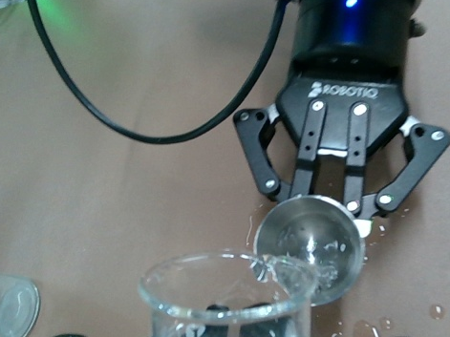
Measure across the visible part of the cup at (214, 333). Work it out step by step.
True size ≈ 4.7 cm
Opposite edges: (152, 333), (310, 333)
Size in the image = 310 − 152 = 158 px
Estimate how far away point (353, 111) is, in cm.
21.0
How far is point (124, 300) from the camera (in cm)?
34.3
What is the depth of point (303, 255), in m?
0.171
